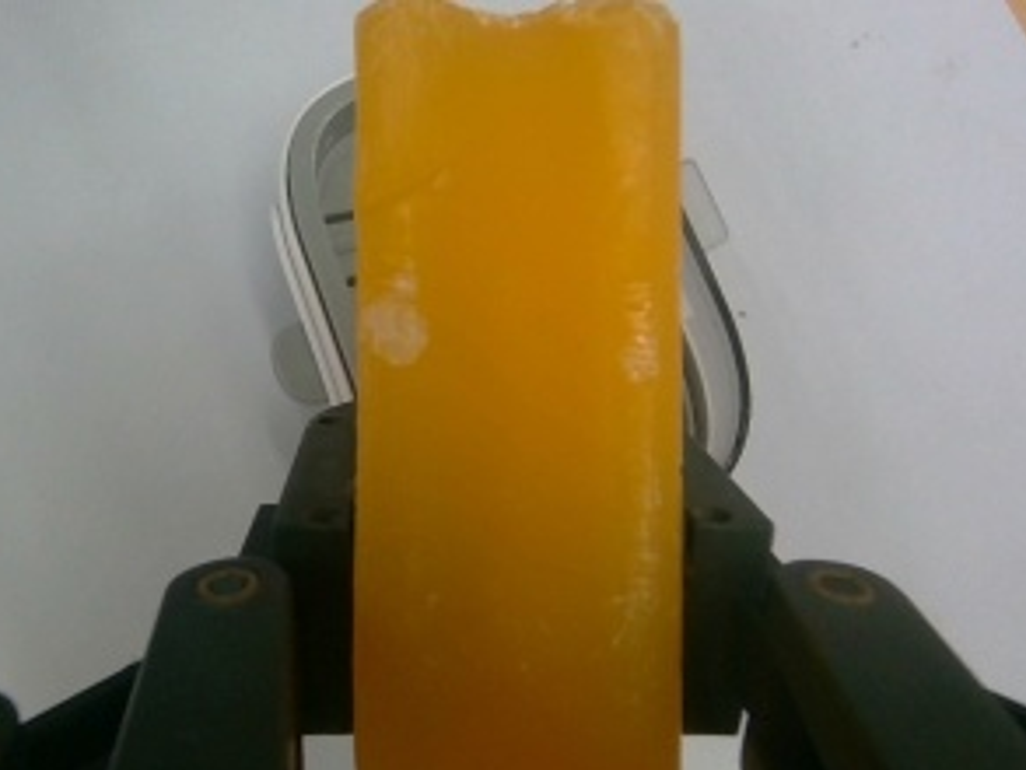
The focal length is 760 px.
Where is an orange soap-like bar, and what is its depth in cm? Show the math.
Position in the image: (520, 201)
Opposite edges: (358, 420), (677, 420)
Apparent span = 677 - 358 = 319 px
Actual span ≈ 3.0 cm
Distance from the camera = focal length · actual span / apparent span = 760 · 3.0 / 319 = 7.1 cm
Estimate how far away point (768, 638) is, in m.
0.072
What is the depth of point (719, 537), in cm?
7.8
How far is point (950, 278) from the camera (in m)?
0.230
